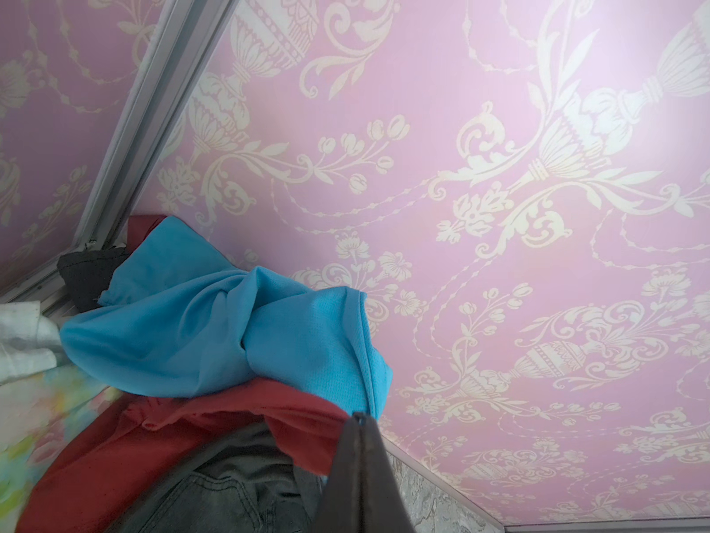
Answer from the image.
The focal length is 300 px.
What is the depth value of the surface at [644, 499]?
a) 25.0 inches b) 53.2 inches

a

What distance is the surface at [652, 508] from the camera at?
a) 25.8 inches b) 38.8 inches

a

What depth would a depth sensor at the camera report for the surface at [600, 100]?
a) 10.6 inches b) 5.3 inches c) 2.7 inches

a

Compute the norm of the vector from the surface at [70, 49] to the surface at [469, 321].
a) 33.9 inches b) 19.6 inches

b

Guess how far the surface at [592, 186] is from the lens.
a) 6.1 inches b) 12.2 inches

b

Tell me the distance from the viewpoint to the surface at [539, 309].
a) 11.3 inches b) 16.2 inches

b

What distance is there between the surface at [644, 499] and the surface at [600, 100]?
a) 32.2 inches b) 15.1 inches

a

